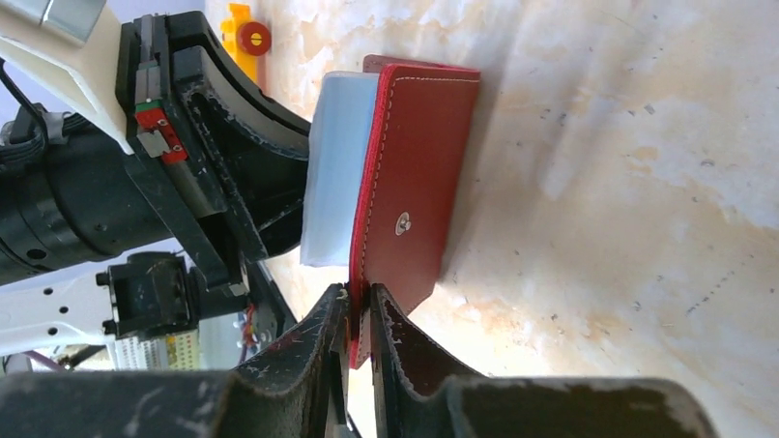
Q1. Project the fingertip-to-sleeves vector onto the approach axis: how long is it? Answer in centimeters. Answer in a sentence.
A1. The axial distance from the jaws to the sleeves is 3.0 cm.

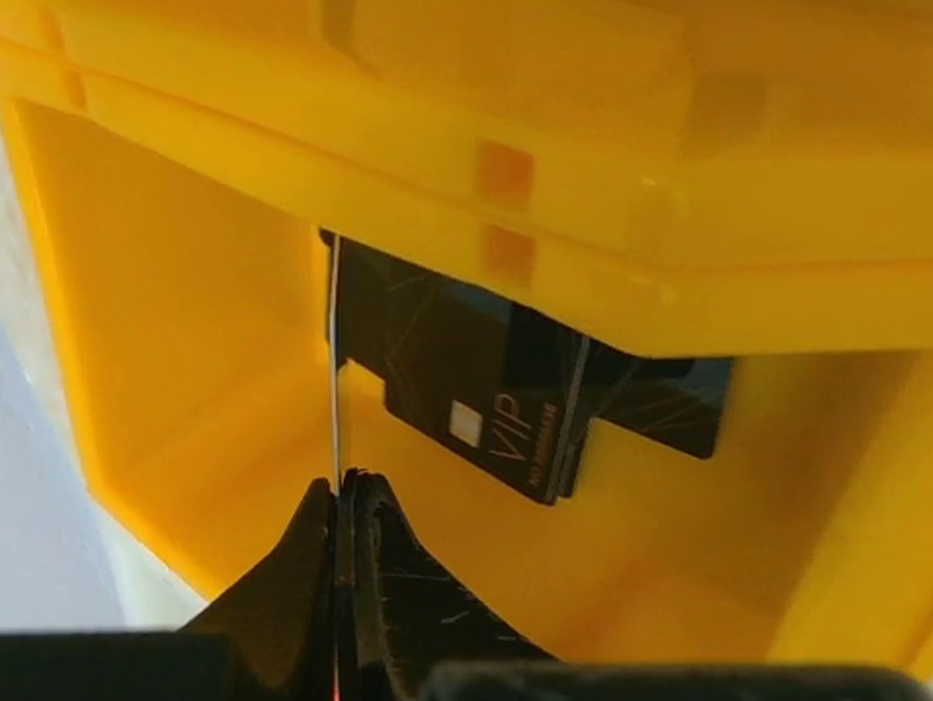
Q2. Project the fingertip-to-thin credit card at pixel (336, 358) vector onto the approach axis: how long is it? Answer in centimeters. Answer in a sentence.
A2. The axial distance from the jaws to the thin credit card at pixel (336, 358) is 8.2 cm.

